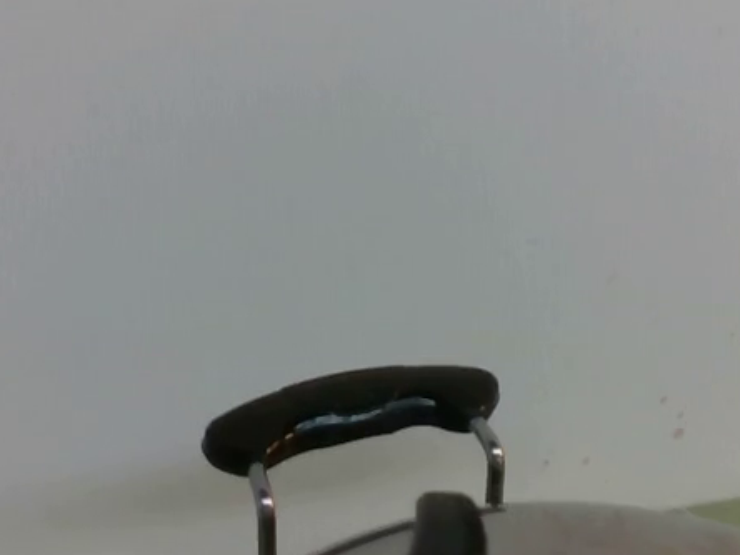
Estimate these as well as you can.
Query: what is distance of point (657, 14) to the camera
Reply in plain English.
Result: Point (657, 14) lies at roughly 34.4 centimeters from the camera.
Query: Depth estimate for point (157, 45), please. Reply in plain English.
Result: Point (157, 45) is at a depth of 30.8 centimeters.
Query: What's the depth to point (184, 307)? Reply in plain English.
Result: As far as I can tell, point (184, 307) is 34.8 centimeters from the camera.
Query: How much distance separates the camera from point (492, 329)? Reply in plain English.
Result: The distance between the lens and point (492, 329) is 38.6 centimeters.
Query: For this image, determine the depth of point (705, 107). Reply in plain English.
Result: From where the picture was taken, point (705, 107) is about 36.5 centimeters away.
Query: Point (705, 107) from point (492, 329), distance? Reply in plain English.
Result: Taking depth into account, point (705, 107) and point (492, 329) are 11.0 centimeters apart.
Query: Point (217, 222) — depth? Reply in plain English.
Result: Relative to the camera, point (217, 222) sits at a depth of 33.8 centimeters.
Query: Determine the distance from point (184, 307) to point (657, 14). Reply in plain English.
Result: The Euclidean distance from point (184, 307) to point (657, 14) measures 18.9 centimeters.
